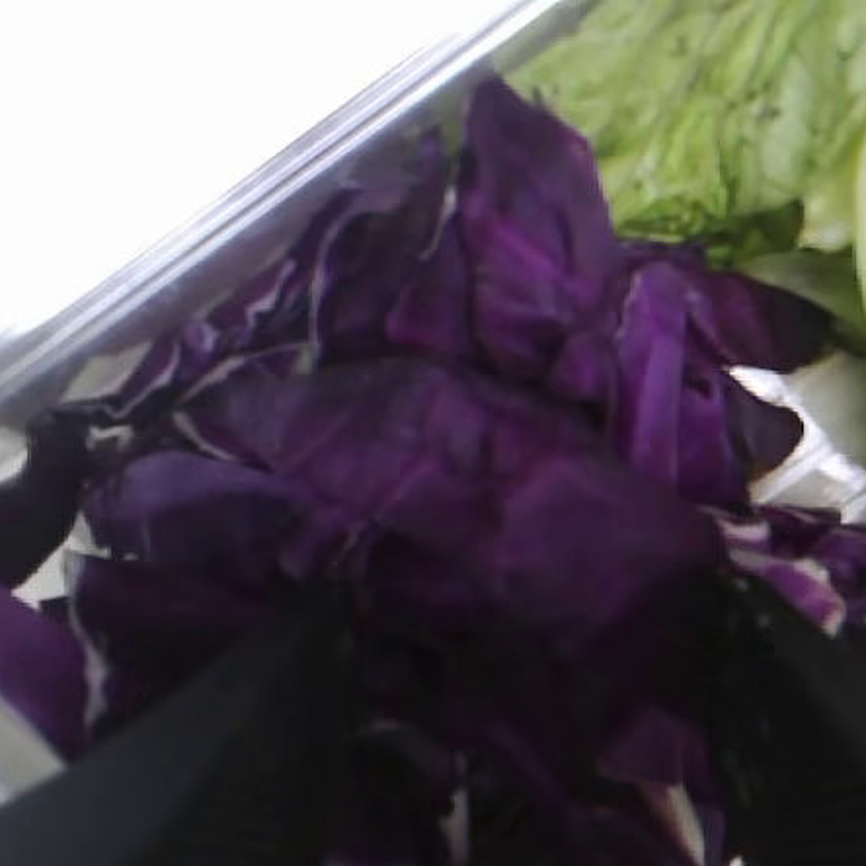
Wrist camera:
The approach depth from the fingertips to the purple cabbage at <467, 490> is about 13 millimetres.
